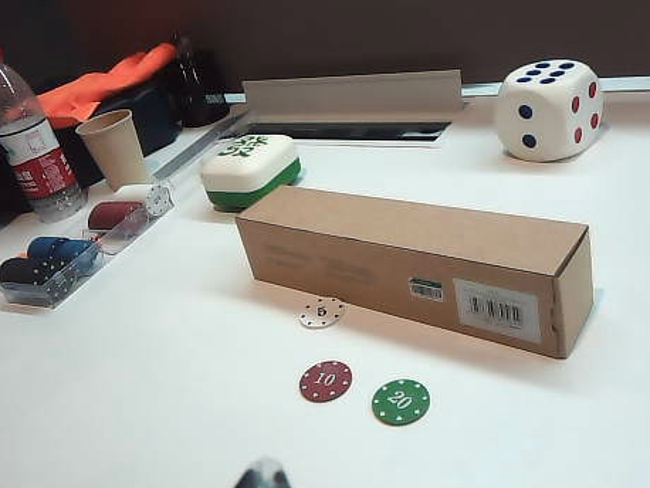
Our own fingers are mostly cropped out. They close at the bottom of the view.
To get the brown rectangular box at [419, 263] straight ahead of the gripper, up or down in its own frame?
Down.
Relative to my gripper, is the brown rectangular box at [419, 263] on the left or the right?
Right.
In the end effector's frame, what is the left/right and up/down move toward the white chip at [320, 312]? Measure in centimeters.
0.2 centimeters left, 26.2 centimeters down.
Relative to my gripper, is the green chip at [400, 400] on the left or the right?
Right.
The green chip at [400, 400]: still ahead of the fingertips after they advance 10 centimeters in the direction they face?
Yes.
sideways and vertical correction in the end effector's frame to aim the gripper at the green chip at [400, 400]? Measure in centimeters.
5.4 centimeters right, 24.4 centimeters down.
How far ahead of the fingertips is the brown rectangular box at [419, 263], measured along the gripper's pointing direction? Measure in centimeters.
31.7 centimeters.
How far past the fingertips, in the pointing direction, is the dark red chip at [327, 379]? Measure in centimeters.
27.3 centimeters.
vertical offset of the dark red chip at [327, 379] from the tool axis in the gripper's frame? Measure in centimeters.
25.8 centimeters down.
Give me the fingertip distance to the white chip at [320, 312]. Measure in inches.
17.3 inches.
